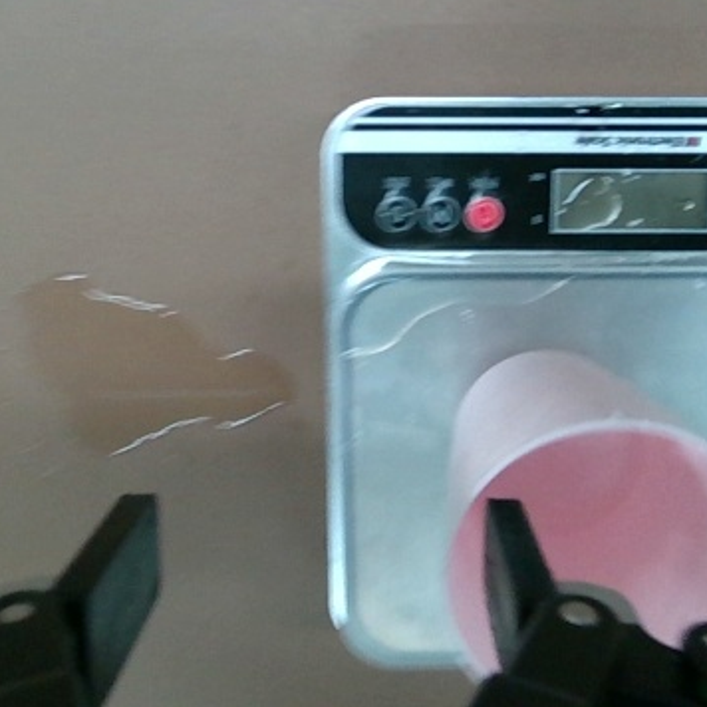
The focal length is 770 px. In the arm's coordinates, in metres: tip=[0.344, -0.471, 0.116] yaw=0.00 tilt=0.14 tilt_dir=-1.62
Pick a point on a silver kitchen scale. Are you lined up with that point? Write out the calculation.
Silver kitchen scale: at (497, 227)
Where the gripper would land: (340, 362)
Error right in the image ≈ 0.053 m
Error up in the image ≈ 0.043 m
Image right, in the arm's axes = (cos(yaw), sin(yaw)) = (cos(0.00), sin(0.00)) = (1.000, 0.000)
Image up, in the arm's axes = (-sin(yaw), cos(yaw)) = (0.000, 1.000)
Move = error right × image right + error up × image up = 0.053 × (1.000, 0.000) + 0.043 × (0.000, 1.000) = (0.053, 0.043) m
New position = tip + move = (0.344, -0.471) + (0.053, 0.043) = (0.397, -0.428) m
Distance to move = √(0.053² + 0.043²) = 0.068 m
Lined up (within 0.02 m)? 0.068 ≥ 0.02, so no
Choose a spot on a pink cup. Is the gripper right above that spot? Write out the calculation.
Pink cup: at (644, 511)
Where the gripper would land: (340, 362)
Error right in the image ≈ 0.092 m
Error up in the image ≈ -0.036 m
Image right, in the arm's axes = (cos(yaw), sin(yaw)) = (cos(0.00), sin(0.00)) = (1.000, 0.000)
Image up, in the arm's axes = (-sin(yaw), cos(yaw)) = (0.000, 1.000)
Move = error right × image right + error up × image up = 0.092 × (1.000, 0.000) + (-0.036) × (0.000, 1.000) = (0.092, -0.036) m
New position = tip + move = (0.344, -0.471) + (0.092, -0.036) = (0.436, -0.507) m
Distance to move = √(0.092² + (-0.036)²) = 0.099 m
Lined up (within 0.02 m)? 0.099 ≥ 0.02, so no
